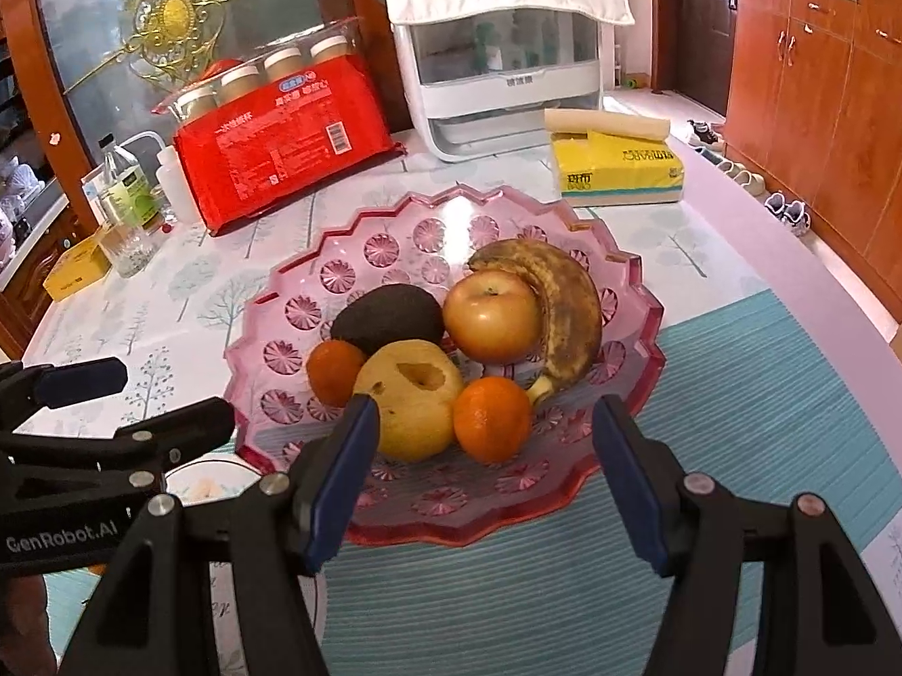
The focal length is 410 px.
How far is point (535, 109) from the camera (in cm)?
49.7
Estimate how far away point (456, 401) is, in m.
0.22
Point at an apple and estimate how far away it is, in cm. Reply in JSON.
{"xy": [494, 318], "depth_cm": 25.2}
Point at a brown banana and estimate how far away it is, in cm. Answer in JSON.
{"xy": [565, 301], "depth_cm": 24.6}
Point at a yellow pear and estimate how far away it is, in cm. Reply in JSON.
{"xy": [413, 399], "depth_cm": 20.9}
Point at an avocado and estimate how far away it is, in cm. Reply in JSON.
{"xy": [389, 318], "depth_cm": 26.8}
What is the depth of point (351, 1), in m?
0.51
